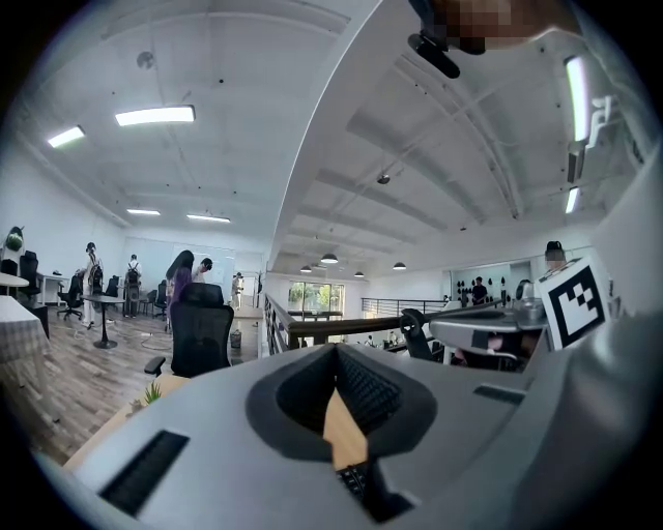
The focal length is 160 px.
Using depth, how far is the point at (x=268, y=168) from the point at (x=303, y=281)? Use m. 5.24 m.
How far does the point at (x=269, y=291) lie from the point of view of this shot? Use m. 7.06 m.
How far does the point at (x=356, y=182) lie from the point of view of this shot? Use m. 3.35 m.
